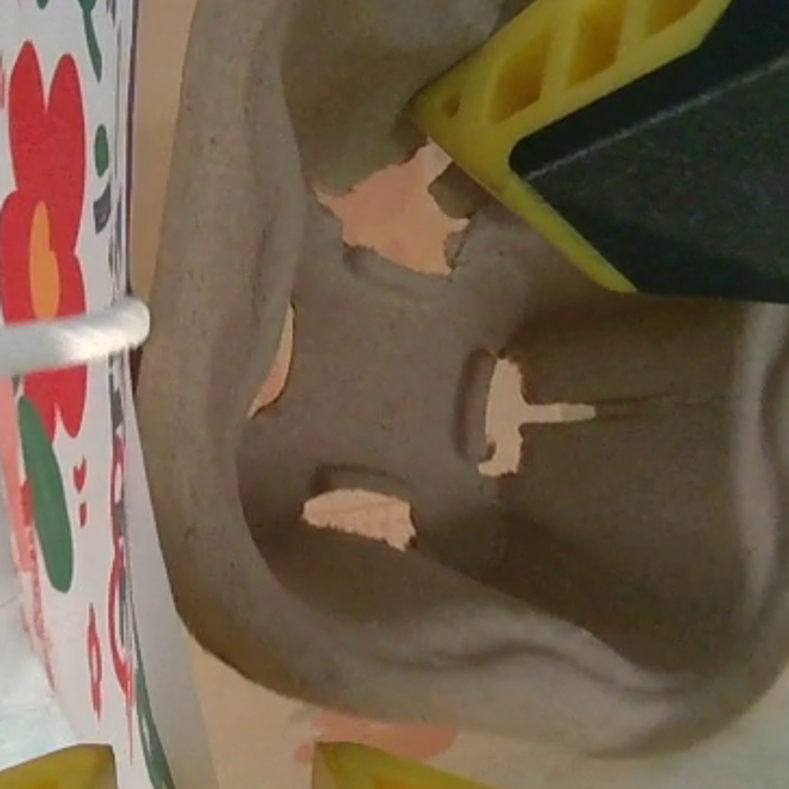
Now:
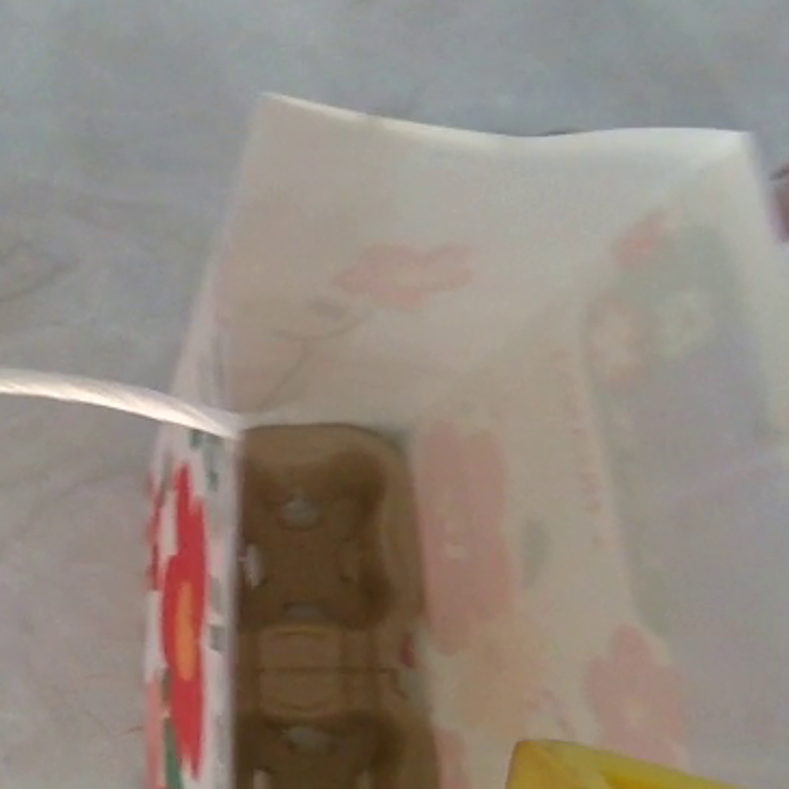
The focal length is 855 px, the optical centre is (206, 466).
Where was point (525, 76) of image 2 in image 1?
out of view
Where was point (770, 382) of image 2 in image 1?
out of view
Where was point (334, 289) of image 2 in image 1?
out of view
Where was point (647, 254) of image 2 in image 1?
out of view
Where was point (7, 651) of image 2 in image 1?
out of view
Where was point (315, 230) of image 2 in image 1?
out of view
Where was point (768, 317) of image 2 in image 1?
out of view
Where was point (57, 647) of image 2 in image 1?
out of view
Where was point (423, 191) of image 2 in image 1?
out of view
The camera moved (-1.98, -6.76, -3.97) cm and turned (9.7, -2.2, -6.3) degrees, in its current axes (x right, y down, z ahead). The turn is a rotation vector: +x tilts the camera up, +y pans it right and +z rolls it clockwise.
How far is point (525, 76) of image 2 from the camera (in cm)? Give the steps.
Same point in image 1: out of view, so can't triangulate
Estimated depth ≈ 53.1 cm
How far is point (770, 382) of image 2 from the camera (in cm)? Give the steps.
Same point in image 1: out of view, so can't triangulate
Estimated depth ≈ 18.0 cm
